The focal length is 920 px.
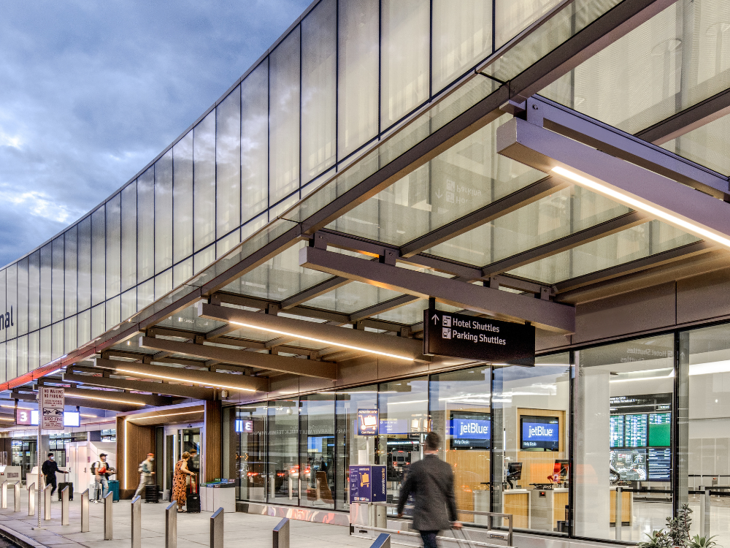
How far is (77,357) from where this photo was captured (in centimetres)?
1909

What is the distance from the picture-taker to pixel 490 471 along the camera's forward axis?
16.1m

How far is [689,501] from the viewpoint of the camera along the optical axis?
12.0 m

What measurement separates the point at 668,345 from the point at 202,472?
1837 cm

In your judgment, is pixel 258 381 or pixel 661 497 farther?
pixel 258 381

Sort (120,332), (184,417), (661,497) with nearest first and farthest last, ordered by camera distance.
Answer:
(661,497) → (120,332) → (184,417)

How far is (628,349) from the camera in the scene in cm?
1278

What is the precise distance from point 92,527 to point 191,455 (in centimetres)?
481

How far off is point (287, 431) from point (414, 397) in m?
6.22

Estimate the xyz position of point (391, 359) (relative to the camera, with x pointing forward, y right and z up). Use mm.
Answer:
(18540, 538, -1727)

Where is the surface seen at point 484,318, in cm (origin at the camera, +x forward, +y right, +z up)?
(1200, 156, -58)

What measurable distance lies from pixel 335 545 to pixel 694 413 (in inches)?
248

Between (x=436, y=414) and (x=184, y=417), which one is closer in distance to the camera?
(x=436, y=414)

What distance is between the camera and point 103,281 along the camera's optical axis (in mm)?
28541

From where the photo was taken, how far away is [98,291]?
2898 cm

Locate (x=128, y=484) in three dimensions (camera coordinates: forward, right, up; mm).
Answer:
(32421, -8289, -7348)

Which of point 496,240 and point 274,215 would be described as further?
point 274,215

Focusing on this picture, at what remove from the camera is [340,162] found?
40.1ft

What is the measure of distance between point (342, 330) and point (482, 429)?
372 centimetres

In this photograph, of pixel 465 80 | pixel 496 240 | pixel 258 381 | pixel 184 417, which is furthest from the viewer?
pixel 184 417

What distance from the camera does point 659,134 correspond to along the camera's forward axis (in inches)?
292

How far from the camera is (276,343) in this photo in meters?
19.1

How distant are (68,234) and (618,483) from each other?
2384 centimetres
